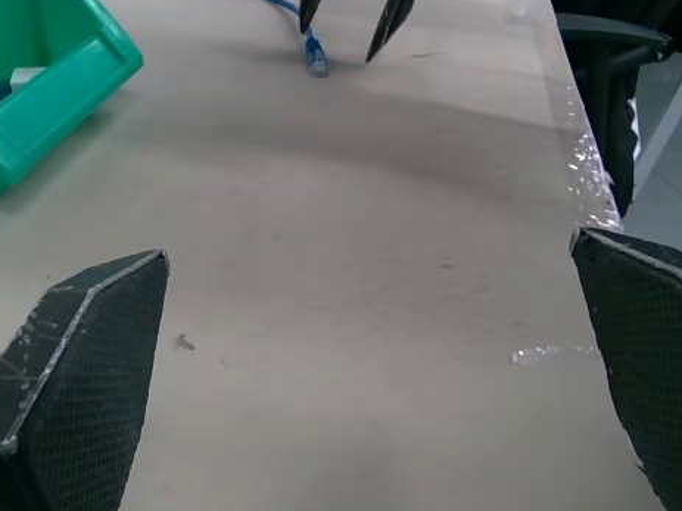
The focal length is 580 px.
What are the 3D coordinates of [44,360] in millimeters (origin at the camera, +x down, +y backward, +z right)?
(11, -62, -32)

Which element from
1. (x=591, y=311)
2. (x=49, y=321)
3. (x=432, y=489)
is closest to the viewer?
(x=49, y=321)

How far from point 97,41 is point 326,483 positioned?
0.237 metres

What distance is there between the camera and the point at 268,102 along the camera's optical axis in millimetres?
333

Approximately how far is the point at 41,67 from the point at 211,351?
20.2 centimetres

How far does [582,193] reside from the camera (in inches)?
11.59

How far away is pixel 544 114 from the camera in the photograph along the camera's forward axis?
35.7 centimetres

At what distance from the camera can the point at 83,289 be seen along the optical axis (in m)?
0.073

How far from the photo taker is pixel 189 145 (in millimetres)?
293

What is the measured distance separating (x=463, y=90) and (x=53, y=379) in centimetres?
34.9

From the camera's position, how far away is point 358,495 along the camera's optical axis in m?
0.168

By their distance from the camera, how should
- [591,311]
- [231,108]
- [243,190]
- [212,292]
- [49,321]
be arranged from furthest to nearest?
[231,108] → [243,190] → [212,292] → [591,311] → [49,321]

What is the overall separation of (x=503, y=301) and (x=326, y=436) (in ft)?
0.303

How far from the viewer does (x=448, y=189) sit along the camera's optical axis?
28.7 centimetres

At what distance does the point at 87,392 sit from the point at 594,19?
33.25 inches

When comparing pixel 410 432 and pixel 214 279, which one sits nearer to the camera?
pixel 410 432

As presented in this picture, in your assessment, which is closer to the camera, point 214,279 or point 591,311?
point 591,311

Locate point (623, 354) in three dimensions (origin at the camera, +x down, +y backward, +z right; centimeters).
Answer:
(1.4, -8.7, 4.1)

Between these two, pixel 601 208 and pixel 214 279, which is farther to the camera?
pixel 601 208

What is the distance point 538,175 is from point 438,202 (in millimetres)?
64

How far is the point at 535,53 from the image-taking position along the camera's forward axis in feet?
1.404

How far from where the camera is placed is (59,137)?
0.819 feet

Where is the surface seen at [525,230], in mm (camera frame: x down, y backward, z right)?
(-11, -267, 83)
